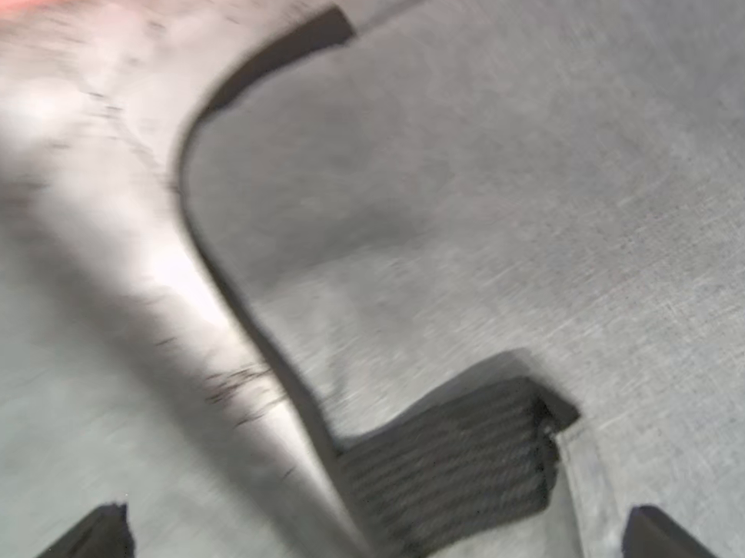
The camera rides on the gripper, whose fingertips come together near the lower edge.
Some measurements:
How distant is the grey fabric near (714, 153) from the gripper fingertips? Approximately 149 mm.
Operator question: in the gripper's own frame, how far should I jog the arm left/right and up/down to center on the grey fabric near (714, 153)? 103 mm right, 42 mm up.
